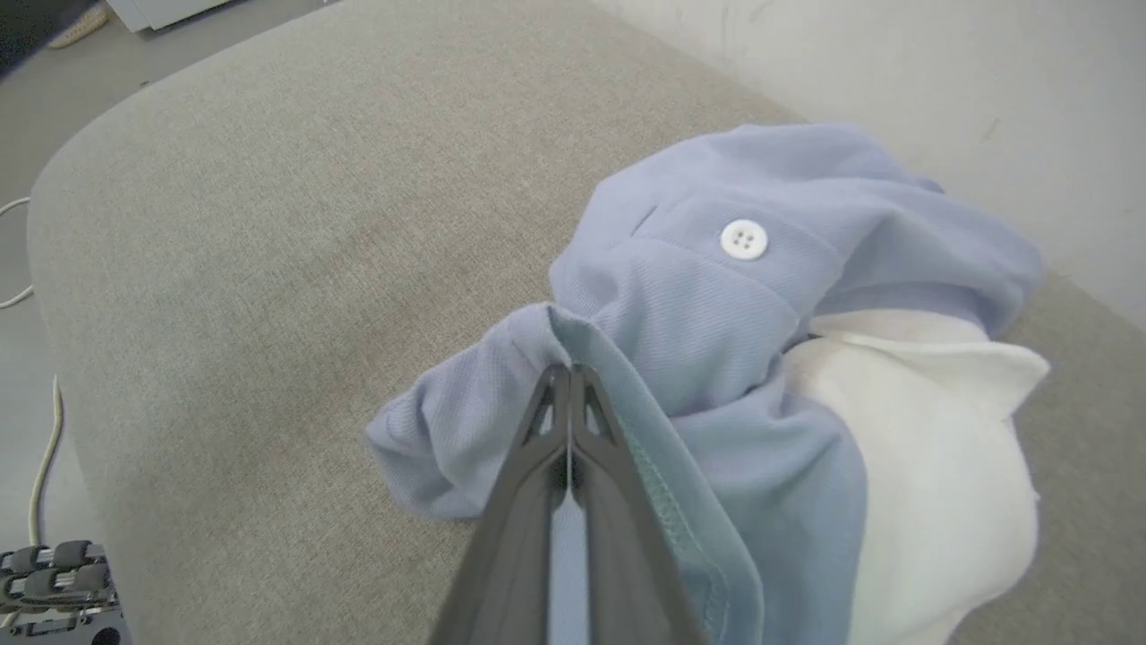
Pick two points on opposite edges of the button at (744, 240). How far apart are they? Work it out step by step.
Actual size: about 1.3 cm
Opposite edges: (721, 240), (767, 240)
Size in the image = 767 - 721 = 46 px
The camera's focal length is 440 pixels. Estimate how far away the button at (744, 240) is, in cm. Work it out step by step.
Depth = focal length * actual size / size in the image = 440 * 1.3 / 46 = 12.4 cm
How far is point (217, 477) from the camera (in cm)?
18.8
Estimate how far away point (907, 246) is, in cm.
14.7
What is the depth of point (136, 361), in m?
0.22
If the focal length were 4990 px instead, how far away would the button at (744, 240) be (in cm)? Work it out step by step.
Depth = focal length * actual size / size in the image = 4990 * 1.3 / 46 = 141.0 cm
